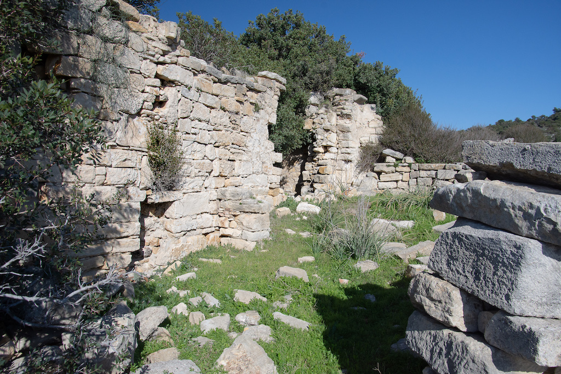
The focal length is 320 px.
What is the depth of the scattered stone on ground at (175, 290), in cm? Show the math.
Edge pixels: (166, 291), (189, 291)
Physical span: about 30.1 cm
Span in pixels = 189 - 166 = 23 px
Depth = focal length * physical span / span in pixels = 320 * 30.1 / 23 = 418.8 cm
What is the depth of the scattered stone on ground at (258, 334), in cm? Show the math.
Edge pixels: (241, 333), (273, 338)
Physical span: about 33.9 cm
Span in pixels = sqrt((273 - 241)^2 + (338 - 333)^2) = 32 px
Depth = focal length * physical span / span in pixels = 320 * 33.9 / 32 = 339.0 cm
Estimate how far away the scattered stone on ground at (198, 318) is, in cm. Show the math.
Edge pixels: (188, 318), (205, 318)
Physical span: about 18.7 cm
Span in pixels = 205 - 188 = 17 px
Depth = focal length * physical span / span in pixels = 320 * 18.7 / 17 = 352.0 cm
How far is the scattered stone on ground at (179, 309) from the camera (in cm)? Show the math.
Edge pixels: (171, 310), (187, 310)
Physical span: about 19.0 cm
Span in pixels = 187 - 171 = 16 px
Depth = focal length * physical span / span in pixels = 320 * 19.0 / 16 = 380.0 cm
